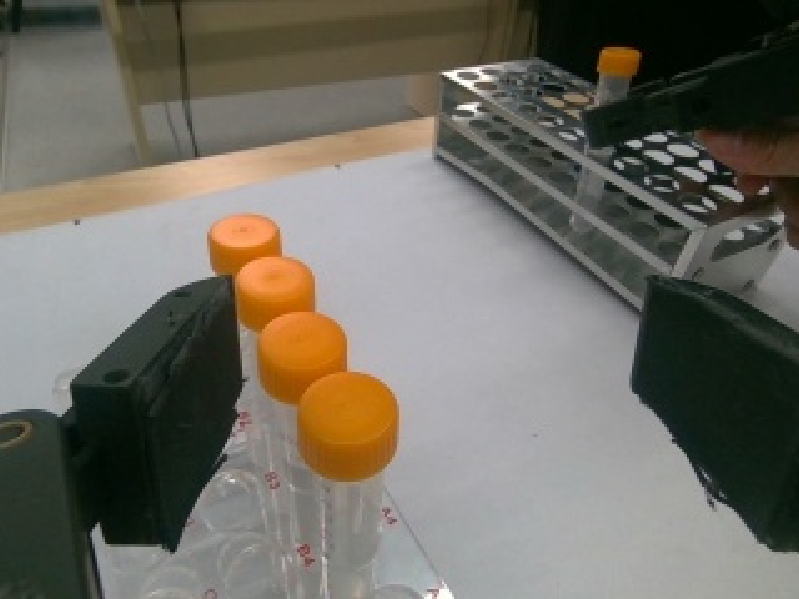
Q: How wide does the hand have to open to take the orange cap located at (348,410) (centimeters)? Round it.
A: 2 centimeters
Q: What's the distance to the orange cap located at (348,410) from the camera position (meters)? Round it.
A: 0.11 meters
